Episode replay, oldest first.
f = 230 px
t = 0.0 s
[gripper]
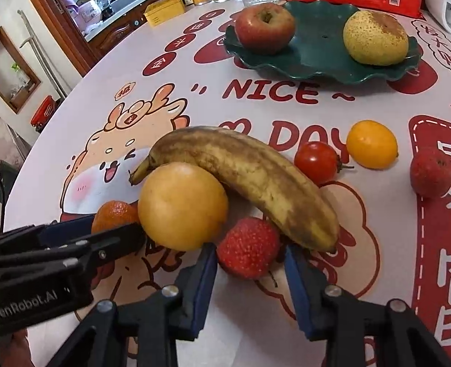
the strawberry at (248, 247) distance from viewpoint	0.105 m.
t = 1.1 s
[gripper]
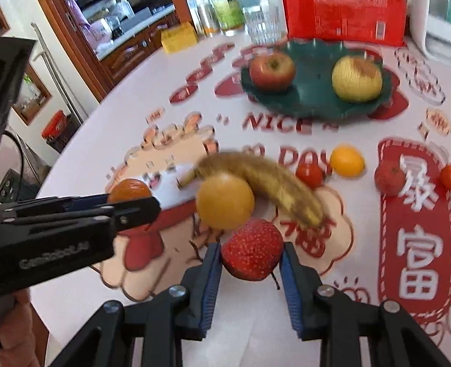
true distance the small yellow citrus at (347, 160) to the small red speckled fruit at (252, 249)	0.146 m.
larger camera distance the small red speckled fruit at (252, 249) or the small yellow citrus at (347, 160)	The small yellow citrus.
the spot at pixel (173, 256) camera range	0.218 m.
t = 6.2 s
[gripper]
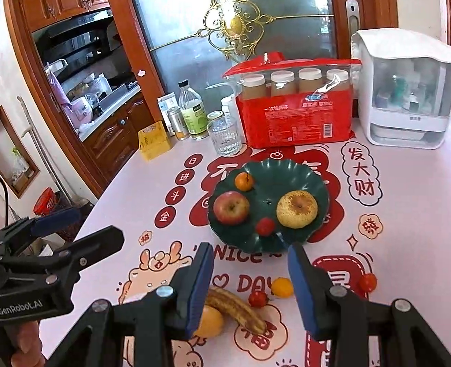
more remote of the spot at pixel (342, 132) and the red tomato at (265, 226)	The spot at pixel (342, 132).
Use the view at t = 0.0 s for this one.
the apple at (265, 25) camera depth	0.184 m.
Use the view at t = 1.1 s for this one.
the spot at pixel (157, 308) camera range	0.068 m.
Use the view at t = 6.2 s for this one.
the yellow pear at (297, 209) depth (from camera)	0.355 m.
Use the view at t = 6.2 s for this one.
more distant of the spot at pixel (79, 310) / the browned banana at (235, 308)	The spot at pixel (79, 310).
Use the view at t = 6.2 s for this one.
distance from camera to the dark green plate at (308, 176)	0.449 m.
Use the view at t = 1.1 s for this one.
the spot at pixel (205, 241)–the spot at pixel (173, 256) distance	0.038 m.
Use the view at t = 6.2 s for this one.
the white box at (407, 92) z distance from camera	0.362 m.
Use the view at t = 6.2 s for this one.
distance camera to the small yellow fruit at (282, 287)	0.297 m.
